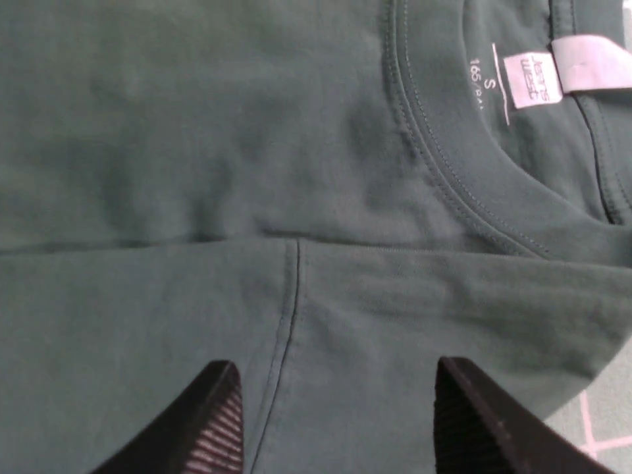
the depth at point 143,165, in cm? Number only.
19.7

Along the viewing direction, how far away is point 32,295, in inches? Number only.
7.4

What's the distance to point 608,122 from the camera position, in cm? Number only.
22.3

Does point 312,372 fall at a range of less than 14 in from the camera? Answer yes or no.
yes

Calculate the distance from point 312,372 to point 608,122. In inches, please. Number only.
5.6

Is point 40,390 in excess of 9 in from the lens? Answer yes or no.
no

